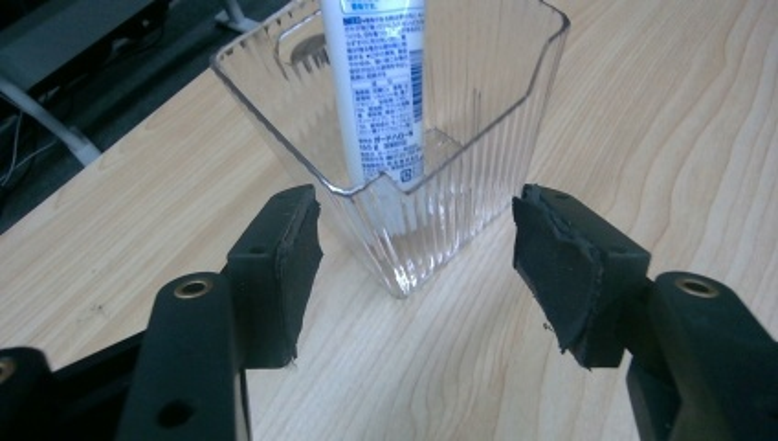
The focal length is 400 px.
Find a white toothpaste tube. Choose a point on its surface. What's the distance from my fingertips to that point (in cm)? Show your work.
Where the fingertips would meet: at (423, 247), depth ≈ 11.4 cm
White toothpaste tube: at (373, 28), depth ≈ 16.0 cm
Forward = object depth − fingertip depth = 16.0 − 11.4 = 4.6 cm
Right of the fingertips ≈ -1.6 cm
Down from the fingertips ≈ -8.5 cm
Straight-line distance = √(forward² + right² + down²) = √(4.6² + (-1.6)² + (-8.5)²) = 9.8 cm
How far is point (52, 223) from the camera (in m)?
0.29
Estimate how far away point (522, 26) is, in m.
0.16
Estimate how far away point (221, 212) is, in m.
0.27
